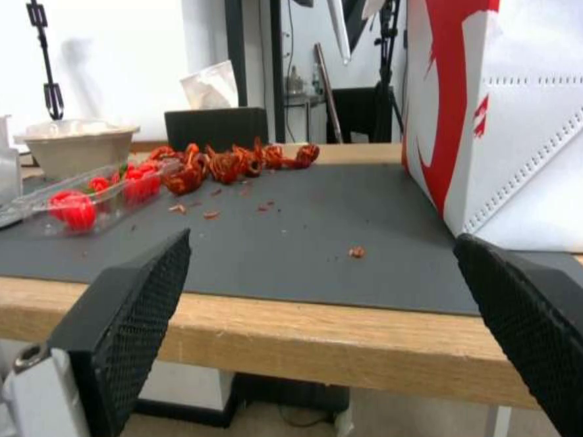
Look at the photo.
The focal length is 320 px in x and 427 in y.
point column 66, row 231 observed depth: 33.9 cm.
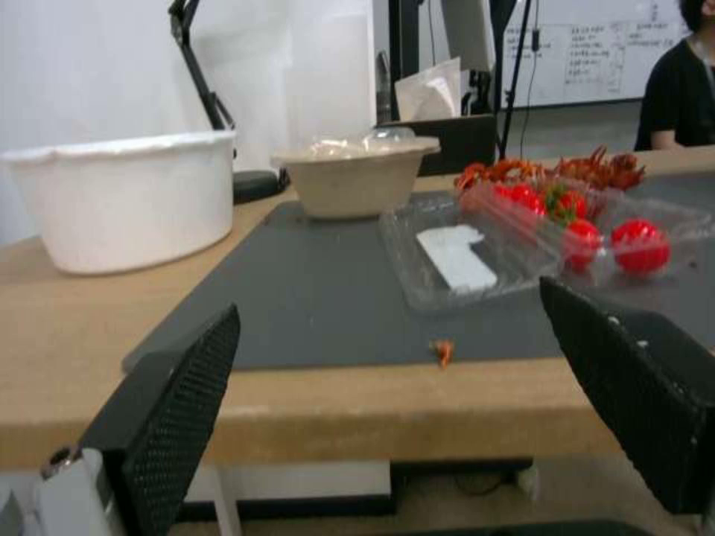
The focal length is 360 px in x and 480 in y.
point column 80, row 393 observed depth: 20.7 cm.
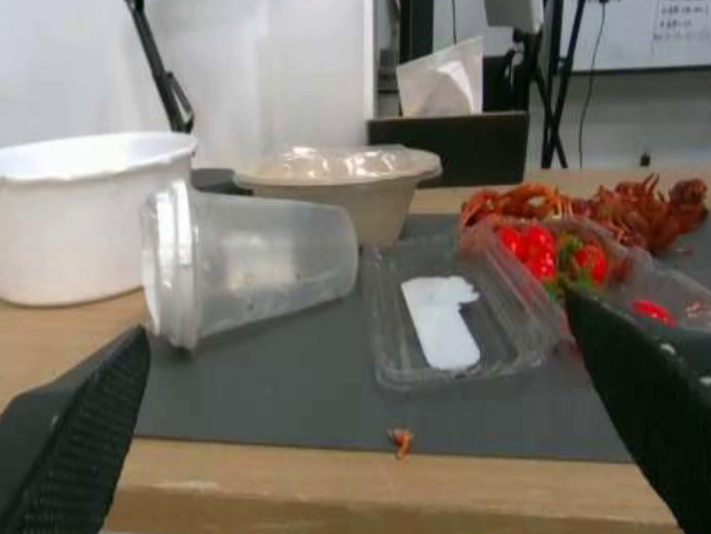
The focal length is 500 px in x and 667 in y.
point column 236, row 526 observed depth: 24.3 cm.
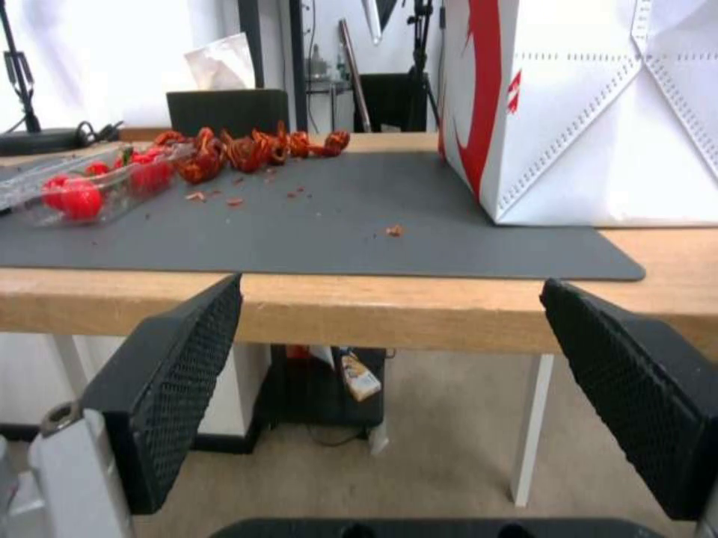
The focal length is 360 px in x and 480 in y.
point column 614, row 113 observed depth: 26.8 cm.
